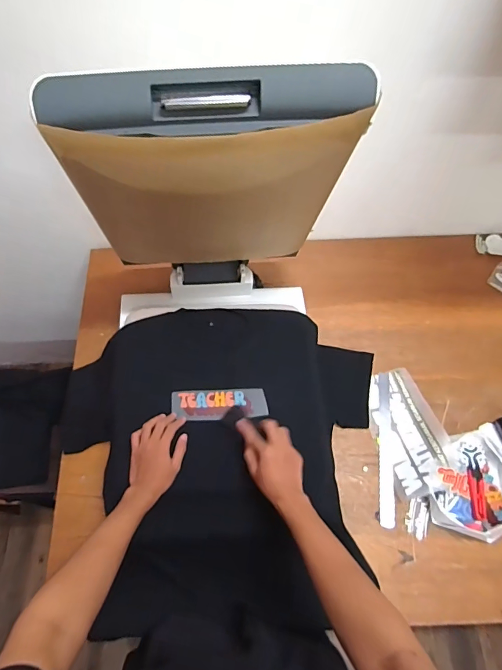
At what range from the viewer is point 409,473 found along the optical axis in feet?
2.66

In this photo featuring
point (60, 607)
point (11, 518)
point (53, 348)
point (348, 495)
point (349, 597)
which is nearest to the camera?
point (60, 607)

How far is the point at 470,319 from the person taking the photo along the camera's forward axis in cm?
100.4

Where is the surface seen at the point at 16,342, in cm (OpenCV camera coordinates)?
(-108.1, 3.7, 170.8)

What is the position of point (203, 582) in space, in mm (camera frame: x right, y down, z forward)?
(-89, 459, 682)

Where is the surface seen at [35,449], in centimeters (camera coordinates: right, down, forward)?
(-58.5, 31.2, 99.0)

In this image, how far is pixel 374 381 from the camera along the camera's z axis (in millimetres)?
923

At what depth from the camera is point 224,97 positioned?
0.49 m

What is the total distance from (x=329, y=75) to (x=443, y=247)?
818 millimetres

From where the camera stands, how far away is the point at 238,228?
76.7 cm

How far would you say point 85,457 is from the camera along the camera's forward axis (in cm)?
76.7

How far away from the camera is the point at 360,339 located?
3.170ft

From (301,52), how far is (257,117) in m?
0.52

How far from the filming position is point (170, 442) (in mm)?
677

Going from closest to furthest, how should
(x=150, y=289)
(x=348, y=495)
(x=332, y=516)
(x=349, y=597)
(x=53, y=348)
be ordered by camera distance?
(x=349, y=597), (x=332, y=516), (x=348, y=495), (x=150, y=289), (x=53, y=348)

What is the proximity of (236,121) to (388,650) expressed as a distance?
629mm

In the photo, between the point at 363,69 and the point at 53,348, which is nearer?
the point at 363,69

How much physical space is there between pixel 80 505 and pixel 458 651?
1.38 m

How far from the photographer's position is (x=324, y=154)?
0.59m

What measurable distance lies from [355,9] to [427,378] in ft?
2.47

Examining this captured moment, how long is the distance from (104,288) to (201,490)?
0.58m

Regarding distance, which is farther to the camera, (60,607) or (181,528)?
(181,528)

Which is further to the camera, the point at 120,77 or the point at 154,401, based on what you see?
the point at 154,401
